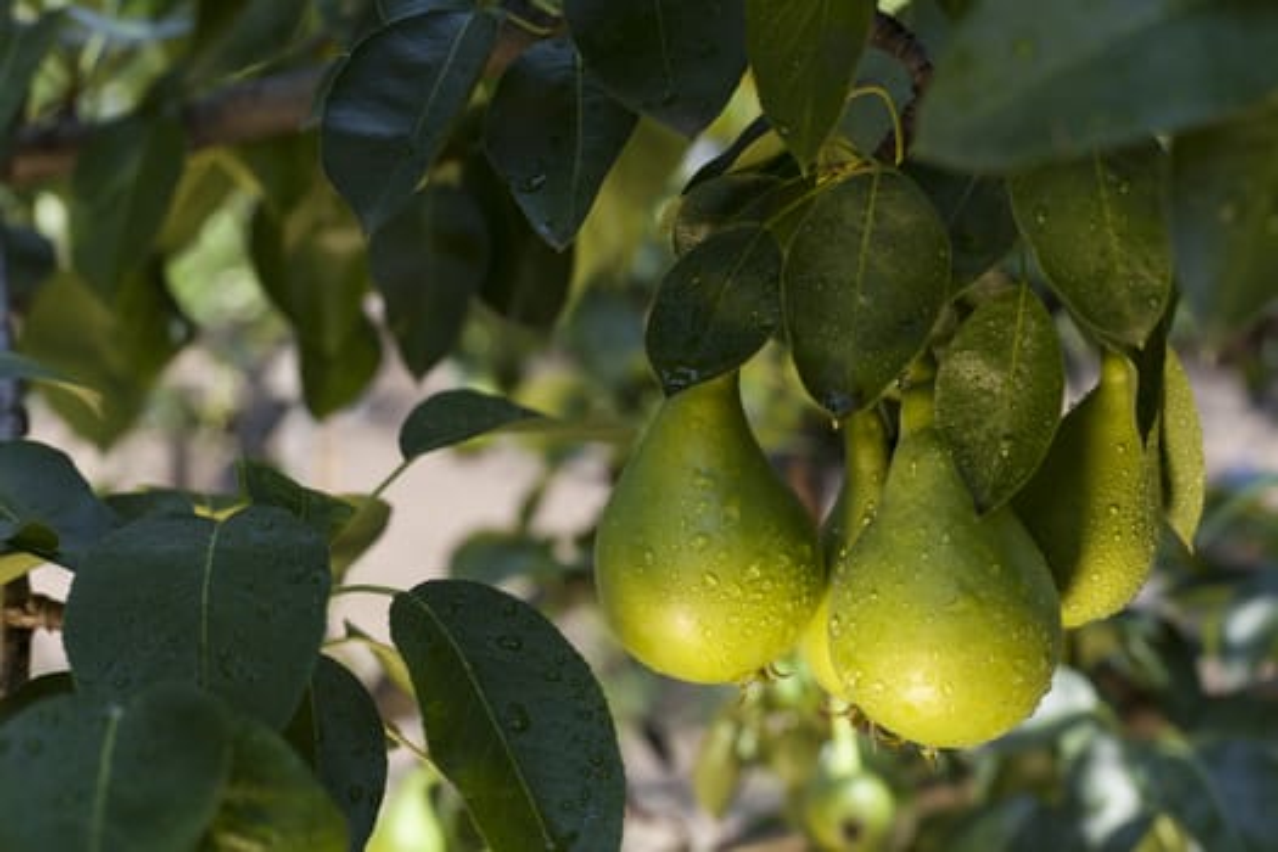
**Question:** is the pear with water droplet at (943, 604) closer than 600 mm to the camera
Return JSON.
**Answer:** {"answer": false}

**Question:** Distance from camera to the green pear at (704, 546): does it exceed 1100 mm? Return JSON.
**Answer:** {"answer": false}

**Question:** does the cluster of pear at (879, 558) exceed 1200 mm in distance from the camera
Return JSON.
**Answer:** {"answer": false}

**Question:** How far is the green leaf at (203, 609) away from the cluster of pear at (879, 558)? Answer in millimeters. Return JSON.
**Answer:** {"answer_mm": 182}

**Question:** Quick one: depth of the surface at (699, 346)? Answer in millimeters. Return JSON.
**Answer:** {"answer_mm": 802}

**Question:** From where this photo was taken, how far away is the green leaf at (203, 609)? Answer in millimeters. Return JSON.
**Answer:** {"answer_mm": 748}

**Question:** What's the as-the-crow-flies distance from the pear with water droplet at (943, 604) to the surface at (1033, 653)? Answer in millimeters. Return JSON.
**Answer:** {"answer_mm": 28}

